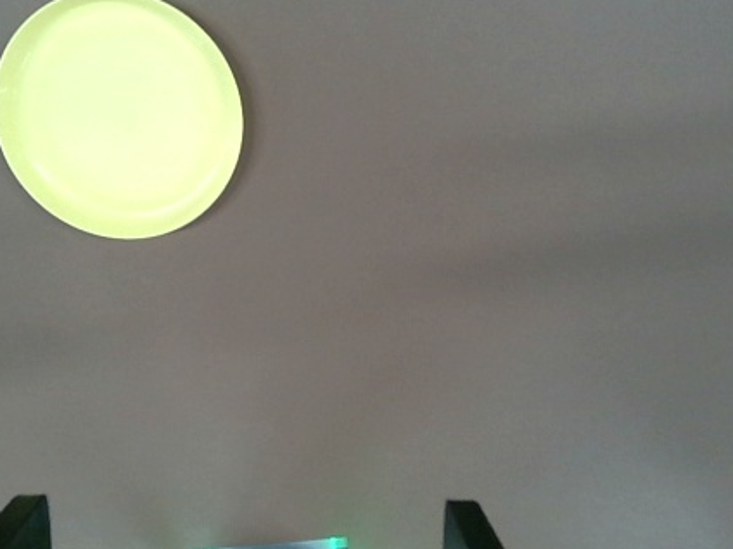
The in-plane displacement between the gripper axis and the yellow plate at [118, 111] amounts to 12.2 centimetres left and 14.2 centimetres up.
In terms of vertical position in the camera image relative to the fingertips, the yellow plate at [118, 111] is further up.
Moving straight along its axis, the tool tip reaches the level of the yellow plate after 36.1 centimetres.
